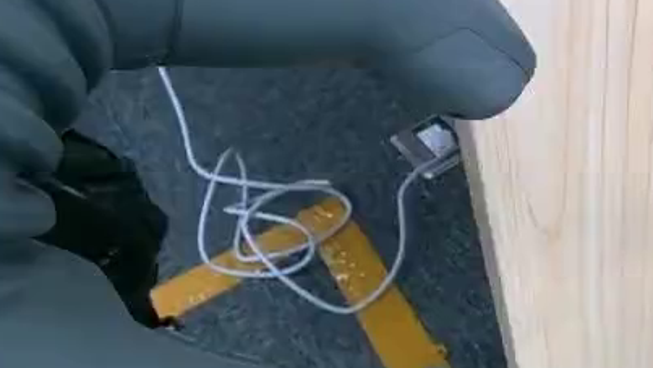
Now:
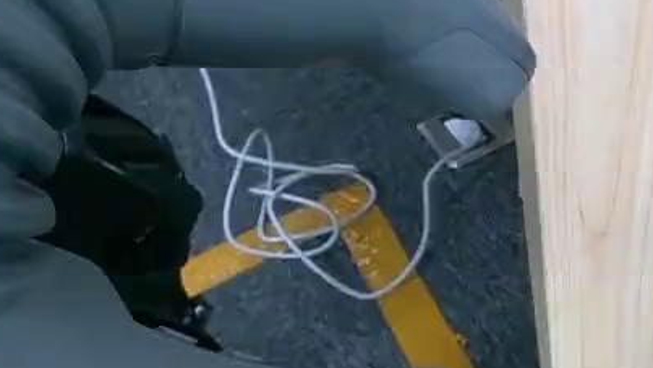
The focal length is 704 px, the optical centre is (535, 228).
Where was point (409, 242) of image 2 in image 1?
[386, 255]
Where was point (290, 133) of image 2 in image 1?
[262, 152]
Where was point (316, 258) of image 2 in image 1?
[294, 276]
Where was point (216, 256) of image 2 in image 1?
[192, 278]
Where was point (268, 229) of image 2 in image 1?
[244, 248]
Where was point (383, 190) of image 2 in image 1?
[358, 204]
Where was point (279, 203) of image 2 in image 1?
[254, 222]
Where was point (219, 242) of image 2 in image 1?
[195, 264]
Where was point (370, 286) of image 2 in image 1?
[348, 300]
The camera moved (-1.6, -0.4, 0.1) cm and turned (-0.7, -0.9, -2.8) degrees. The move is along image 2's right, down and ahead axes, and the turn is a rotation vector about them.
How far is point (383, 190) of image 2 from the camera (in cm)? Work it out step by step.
Same point in image 1: (358, 204)
Lens distortion: small
Corrected for the turn = (358, 204) rotated by (0.7, 0.9, 2.8) degrees = (371, 187)
Shift in x = 371 - 383 = -12 px
Pixels from centre = 371 - 535 = -164 px
Depth = (focal length * move right - pixels from centre * move ahead) / shift = (704 * (-1.6) - (-164) * 0.1) / (-12) = (-1126.4 - (-16.4)) / (-12) = -1110 / (-12) = 92.5 cm
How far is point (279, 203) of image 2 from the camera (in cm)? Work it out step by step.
Same point in image 1: (254, 222)
Lens distortion: small
Corrected for the turn = (254, 222) rotated by (0.7, 0.9, 2.8) degrees = (267, 200)
Shift in x = 267 - 279 = -12 px
Pixels from centre = 267 - 535 = -268 px
Depth = (focal length * move right - pixels from centre * move ahead) / shift = (704 * (-1.6) - (-268) * 0.1) / (-12) = (-1126.4 - (-26.8)) / (-12) = -1099.6 / (-12) = 91.6 cm
